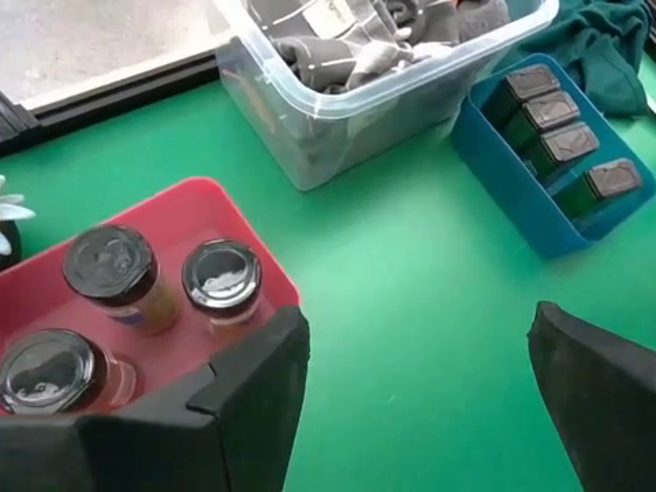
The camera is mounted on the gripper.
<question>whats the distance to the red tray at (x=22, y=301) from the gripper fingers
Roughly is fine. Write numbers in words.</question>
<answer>Thirty centimetres</answer>
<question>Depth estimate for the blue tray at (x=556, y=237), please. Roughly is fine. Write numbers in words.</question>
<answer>Forty-one centimetres</answer>
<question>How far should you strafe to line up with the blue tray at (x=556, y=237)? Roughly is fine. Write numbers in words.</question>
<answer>Sixteen centimetres right</answer>
